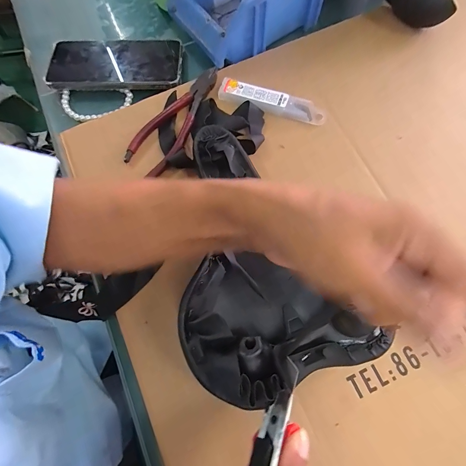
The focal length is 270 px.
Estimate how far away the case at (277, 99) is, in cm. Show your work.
Opposite edges: (219, 87), (325, 116)
Physical size parallel to the image plane ~ 12.5 cm
Size in the image = sqrt((325 - 219)**2 + (116 - 87)**2) = 110 px
Distance from the camera = focal length * physical size / size in the image = 270 * 12.5 / 110 = 30.7 cm
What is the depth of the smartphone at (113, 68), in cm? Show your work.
Opposite edges: (48, 66), (181, 64)
Physical size parallel to the image plane ~ 16.7 cm
Size in the image = sqrt((181 - 48)**2 + (66 - 64)**2) = 133 px
Distance from the camera = focal length * physical size / size in the image = 270 * 16.7 / 133 = 33.9 cm
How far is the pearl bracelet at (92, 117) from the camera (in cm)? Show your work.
Opposite edges: (60, 103), (132, 103)
Physical size parallel to the image plane ~ 8.8 cm
Size in the image = 132 - 60 = 72 px
Distance from the camera = focal length * physical size / size in the image = 270 * 8.8 / 72 = 33.0 cm
